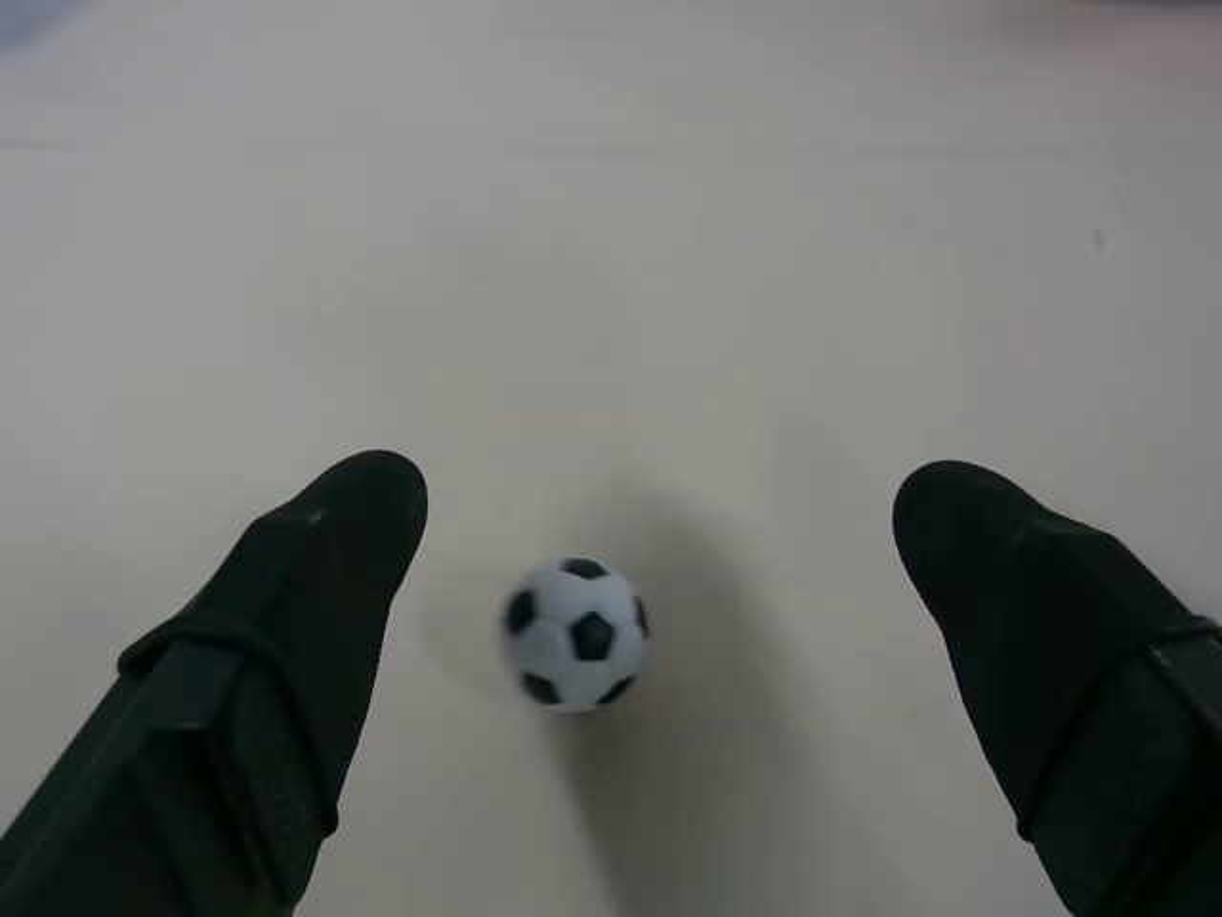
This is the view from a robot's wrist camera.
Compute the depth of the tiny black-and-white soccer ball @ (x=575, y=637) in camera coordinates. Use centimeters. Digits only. 11
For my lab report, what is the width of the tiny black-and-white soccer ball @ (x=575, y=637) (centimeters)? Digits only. 2
